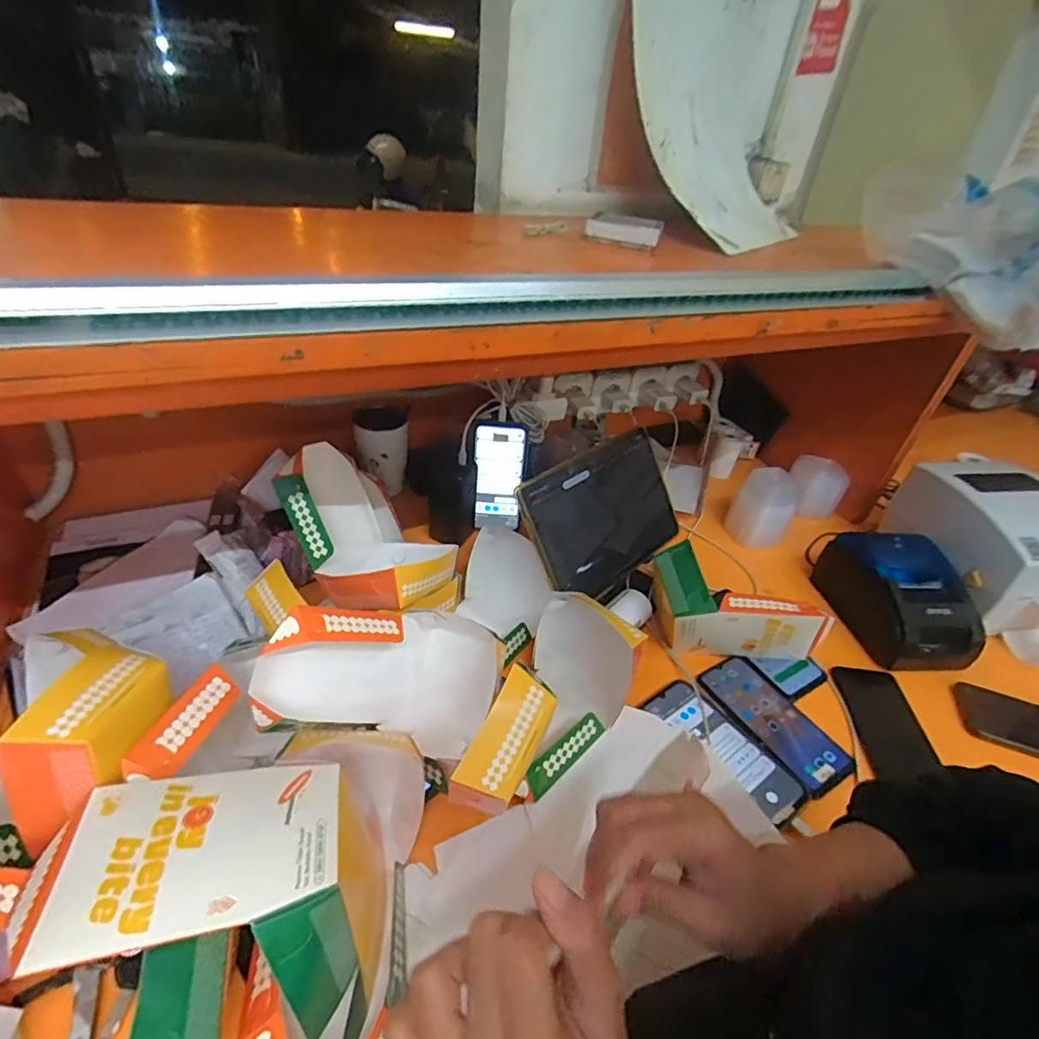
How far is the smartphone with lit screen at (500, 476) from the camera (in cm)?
80.8
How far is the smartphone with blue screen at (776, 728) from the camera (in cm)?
61.7
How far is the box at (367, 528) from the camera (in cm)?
61.3
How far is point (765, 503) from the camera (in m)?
0.811
